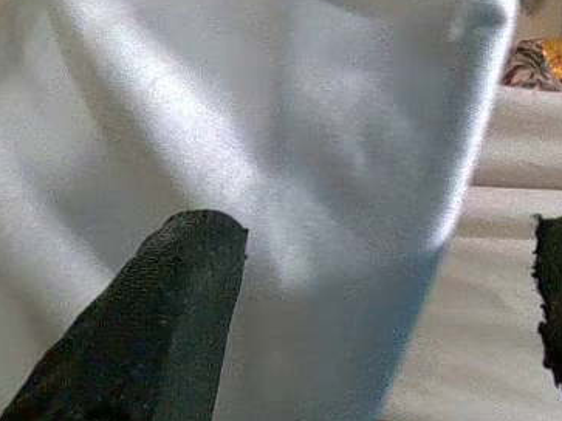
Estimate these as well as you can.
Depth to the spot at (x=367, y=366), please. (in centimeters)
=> 10.4 cm.
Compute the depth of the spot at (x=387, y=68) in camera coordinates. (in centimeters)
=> 11.1 cm.
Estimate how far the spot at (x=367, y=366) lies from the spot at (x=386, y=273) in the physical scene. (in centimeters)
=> 1.6 cm.
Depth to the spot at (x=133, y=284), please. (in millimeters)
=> 79 mm.
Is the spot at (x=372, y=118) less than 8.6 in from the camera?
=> Yes.
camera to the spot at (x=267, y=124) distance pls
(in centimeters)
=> 12.9 cm.
